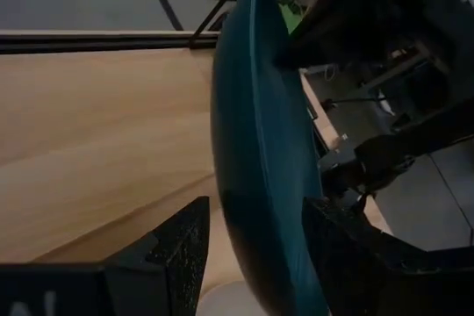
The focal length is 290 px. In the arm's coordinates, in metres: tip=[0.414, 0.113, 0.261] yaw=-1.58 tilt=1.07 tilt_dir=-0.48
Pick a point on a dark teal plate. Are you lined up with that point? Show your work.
Dark teal plate: at (263, 167)
Going straight down, the gripper lands at: (259, 210)
Offset right in the picture ≈ -0.007 m
Offset up in the picture ≈ 0.012 m
Picture right, in the arm's axes = (cos(yaw), sin(yaw)) = (cos(-1.58), sin(-1.58)) = (-0.009, -1.000)
Picture up, in the arm's axes = (-sin(yaw), cos(yaw)) = (1.000, -0.009)
Move = offset right × picture right + offset up × picture up = -0.007 × (-0.009, -1.000) + 0.012 × (1.000, -0.009) = (0.012, 0.007) m
Target = tip + move = (0.414, 0.113) + (0.012, 0.007) = (0.426, 0.120) m
Length of the move = √(0.012² + 0.007²) = 0.014 m
Lined up (within 0.02 m)? 0.014 < 0.02, so yes
